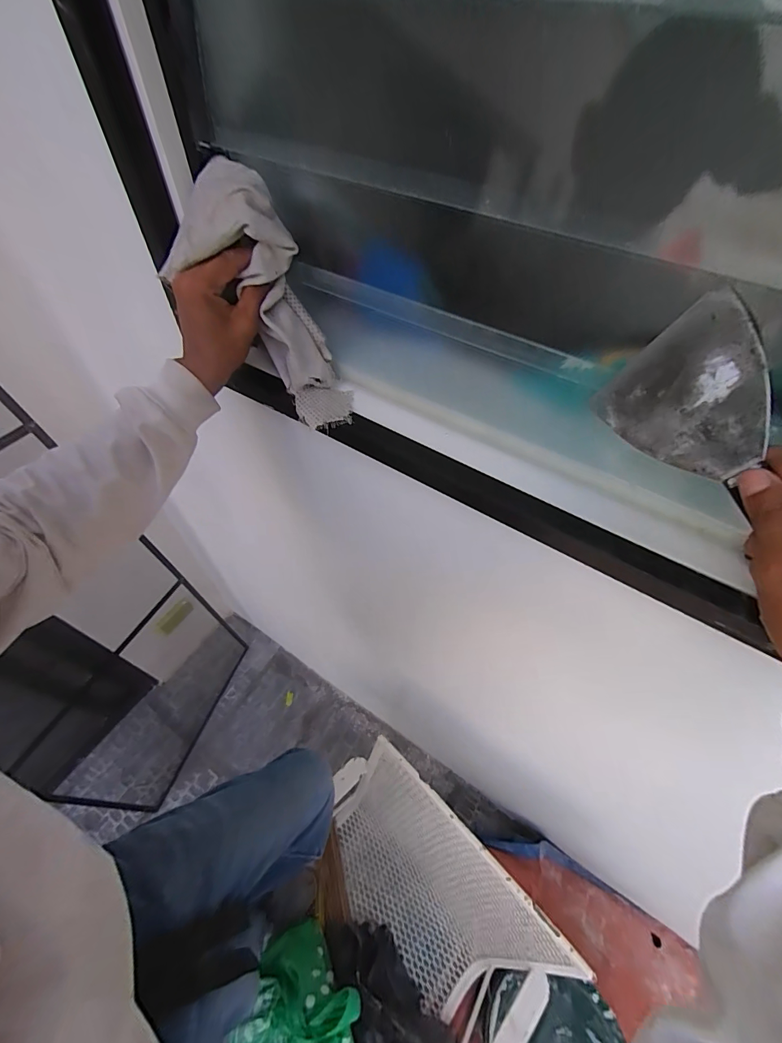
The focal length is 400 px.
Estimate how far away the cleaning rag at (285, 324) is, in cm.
38.4
